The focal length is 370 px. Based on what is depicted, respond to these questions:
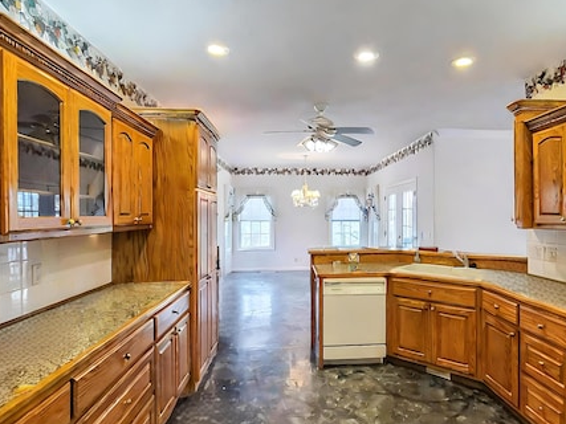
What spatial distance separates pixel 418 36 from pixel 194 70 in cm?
183

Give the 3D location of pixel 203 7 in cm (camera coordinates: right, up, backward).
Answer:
(-45, 121, -224)

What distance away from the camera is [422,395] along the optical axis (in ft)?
9.23

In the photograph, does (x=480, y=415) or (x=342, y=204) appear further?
(x=342, y=204)

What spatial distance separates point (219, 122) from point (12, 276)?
3.23m

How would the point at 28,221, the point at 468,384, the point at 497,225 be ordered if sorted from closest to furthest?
the point at 28,221 < the point at 468,384 < the point at 497,225

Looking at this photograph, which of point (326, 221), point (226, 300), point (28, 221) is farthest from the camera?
point (326, 221)

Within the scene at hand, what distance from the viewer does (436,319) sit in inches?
121

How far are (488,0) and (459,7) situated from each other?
159mm

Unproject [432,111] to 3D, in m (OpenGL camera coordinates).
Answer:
(1.81, 1.20, -4.22)

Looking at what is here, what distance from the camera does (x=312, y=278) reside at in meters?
4.14

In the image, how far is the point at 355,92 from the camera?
3.58 m

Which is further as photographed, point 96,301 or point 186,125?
point 186,125

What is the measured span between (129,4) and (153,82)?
1.32 meters

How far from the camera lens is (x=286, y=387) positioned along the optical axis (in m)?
3.09

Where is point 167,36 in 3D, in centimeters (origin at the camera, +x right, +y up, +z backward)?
(-77, 120, -262)

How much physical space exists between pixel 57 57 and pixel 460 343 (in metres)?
3.30

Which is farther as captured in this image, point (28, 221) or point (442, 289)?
point (442, 289)

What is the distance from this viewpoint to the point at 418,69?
3.01m

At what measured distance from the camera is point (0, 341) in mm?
1798

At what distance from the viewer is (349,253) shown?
397 cm

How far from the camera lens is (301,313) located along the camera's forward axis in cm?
538

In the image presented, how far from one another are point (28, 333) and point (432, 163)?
4.87 m
